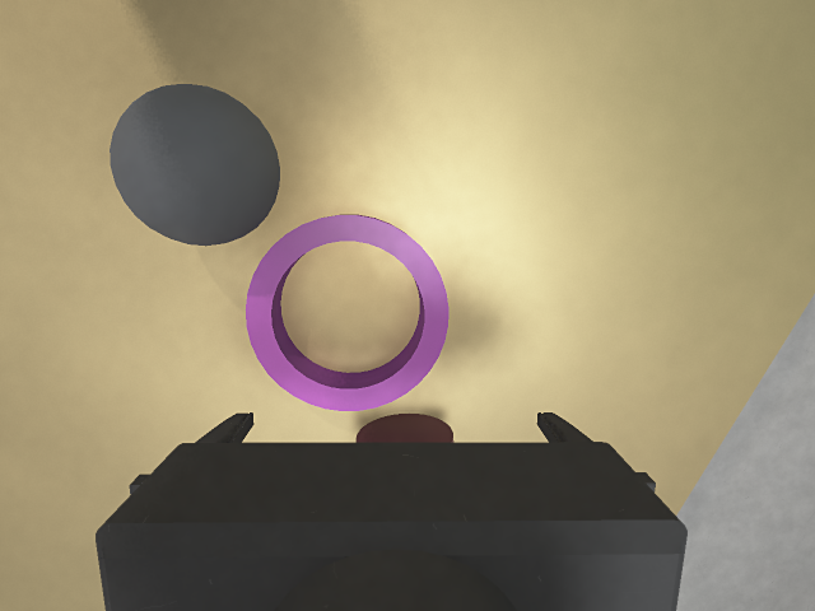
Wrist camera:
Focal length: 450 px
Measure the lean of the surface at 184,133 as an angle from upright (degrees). 68
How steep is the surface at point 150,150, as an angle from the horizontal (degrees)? 10
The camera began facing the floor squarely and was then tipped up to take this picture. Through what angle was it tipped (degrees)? 13
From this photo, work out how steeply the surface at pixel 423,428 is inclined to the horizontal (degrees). 90
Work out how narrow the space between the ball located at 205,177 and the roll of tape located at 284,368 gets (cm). 1
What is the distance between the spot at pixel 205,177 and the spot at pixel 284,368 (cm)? 10
